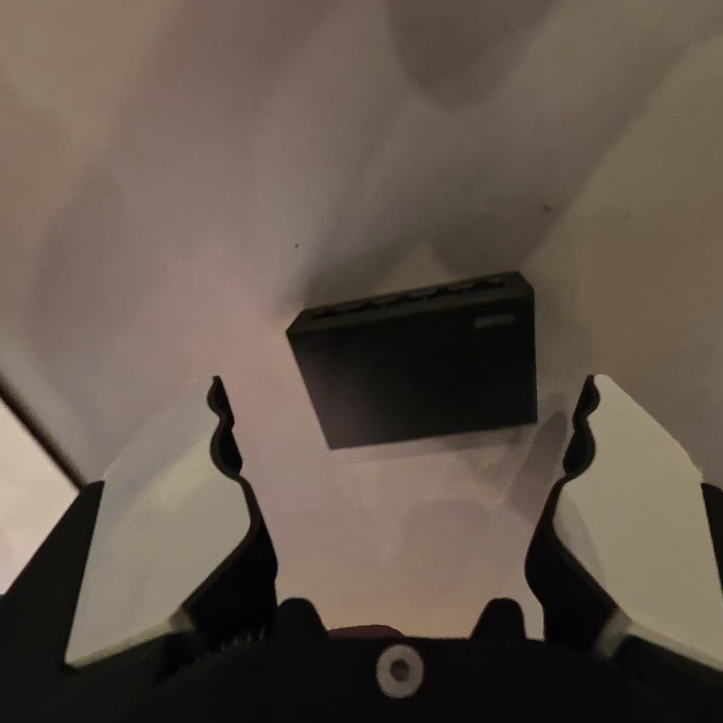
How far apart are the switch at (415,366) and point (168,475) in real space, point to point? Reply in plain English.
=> ~8.2 cm
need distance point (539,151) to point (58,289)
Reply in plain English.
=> Roughly 18.2 cm in a straight line.
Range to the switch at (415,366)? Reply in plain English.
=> 13.6 cm from the camera.
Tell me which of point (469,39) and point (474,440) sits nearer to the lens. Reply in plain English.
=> Point (469,39) is closest.
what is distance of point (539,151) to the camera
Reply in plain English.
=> The depth is 12.4 cm.
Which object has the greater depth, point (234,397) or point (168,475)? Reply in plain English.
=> The more distant is point (234,397).
